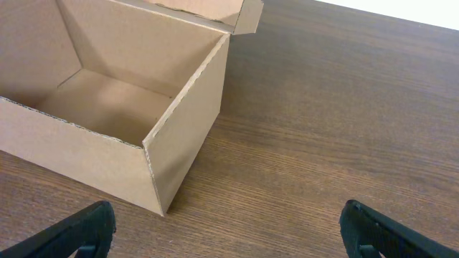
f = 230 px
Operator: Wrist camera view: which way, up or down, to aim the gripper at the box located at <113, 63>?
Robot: up
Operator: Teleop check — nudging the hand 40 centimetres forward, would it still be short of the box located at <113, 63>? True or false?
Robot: false
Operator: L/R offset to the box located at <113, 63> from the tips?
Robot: 13.6 centimetres left
